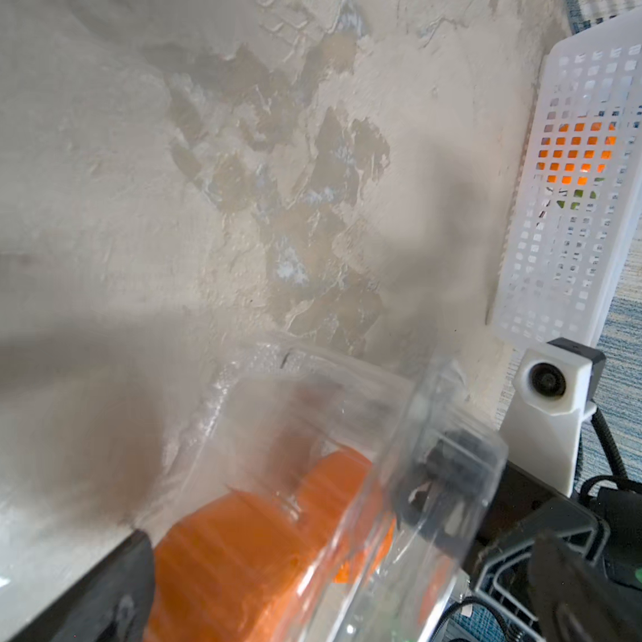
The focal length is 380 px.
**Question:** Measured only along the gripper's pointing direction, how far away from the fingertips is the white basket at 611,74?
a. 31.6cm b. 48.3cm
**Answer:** a.

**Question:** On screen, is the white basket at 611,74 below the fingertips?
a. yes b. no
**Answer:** b.

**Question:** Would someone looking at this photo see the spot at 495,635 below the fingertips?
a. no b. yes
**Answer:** b.

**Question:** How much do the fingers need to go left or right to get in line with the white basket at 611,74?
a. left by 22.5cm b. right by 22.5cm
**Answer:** b.

